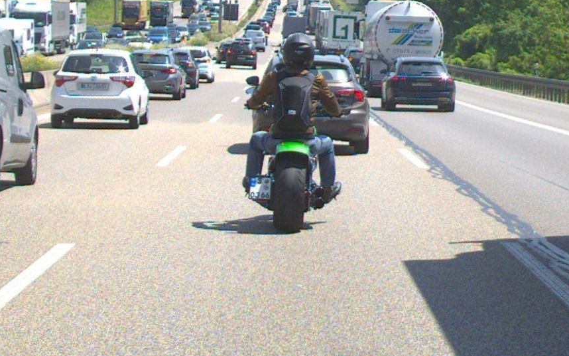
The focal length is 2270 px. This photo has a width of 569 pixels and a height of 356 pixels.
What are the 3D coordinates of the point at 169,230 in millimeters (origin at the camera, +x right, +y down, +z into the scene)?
(-974, 440, 19268)

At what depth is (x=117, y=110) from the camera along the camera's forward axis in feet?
139

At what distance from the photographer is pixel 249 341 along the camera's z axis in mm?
12188

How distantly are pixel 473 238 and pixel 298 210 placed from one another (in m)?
1.61

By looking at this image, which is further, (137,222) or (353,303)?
(137,222)

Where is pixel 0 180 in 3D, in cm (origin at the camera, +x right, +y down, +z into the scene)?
(-273, 2, 2190)

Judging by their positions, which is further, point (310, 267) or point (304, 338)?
point (310, 267)

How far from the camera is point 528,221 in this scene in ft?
67.6

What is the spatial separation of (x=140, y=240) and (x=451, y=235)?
2660 mm

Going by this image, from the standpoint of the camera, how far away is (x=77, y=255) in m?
17.1

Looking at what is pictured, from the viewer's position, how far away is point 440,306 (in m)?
13.8

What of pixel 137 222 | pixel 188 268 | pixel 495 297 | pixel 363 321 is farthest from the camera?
pixel 137 222

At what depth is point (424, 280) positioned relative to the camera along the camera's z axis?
15.3 metres

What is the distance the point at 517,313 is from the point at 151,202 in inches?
390

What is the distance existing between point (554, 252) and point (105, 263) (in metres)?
3.47

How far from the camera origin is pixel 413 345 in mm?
12024

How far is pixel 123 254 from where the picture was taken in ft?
56.4

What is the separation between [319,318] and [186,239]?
547 centimetres

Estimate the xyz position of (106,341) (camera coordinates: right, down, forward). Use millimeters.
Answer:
(-946, 859, 12164)

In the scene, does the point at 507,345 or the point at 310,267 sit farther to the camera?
the point at 310,267

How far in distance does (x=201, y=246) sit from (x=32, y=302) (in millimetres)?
4120

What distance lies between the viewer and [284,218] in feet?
60.1

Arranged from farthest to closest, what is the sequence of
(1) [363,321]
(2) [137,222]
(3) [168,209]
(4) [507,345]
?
(3) [168,209]
(2) [137,222]
(1) [363,321]
(4) [507,345]
